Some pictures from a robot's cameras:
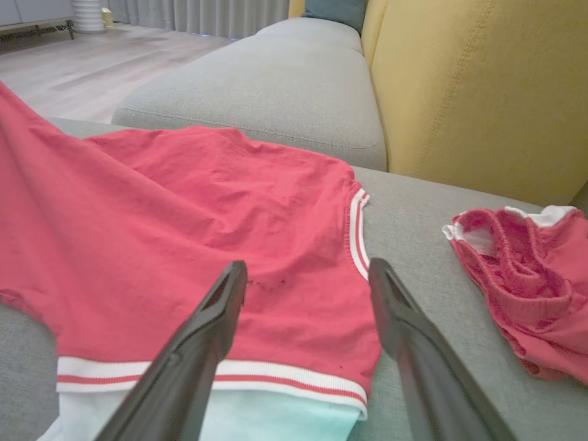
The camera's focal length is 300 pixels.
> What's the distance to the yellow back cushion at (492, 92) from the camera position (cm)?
42.8
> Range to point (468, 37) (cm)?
42.0
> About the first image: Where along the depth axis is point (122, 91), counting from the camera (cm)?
166.9
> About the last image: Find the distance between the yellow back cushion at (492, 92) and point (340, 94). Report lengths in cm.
38.6
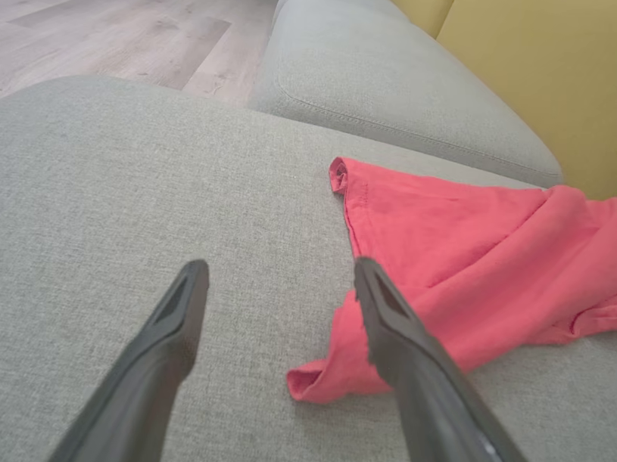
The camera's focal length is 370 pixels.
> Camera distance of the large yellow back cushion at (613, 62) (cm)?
68.5
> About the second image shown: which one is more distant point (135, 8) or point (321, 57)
point (135, 8)
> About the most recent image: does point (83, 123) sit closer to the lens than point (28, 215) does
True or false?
false
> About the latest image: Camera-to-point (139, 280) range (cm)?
18.3
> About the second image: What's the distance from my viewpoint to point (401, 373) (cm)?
7.7
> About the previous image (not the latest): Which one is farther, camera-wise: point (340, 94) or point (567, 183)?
point (340, 94)
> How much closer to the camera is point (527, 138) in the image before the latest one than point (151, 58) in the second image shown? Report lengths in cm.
92.7
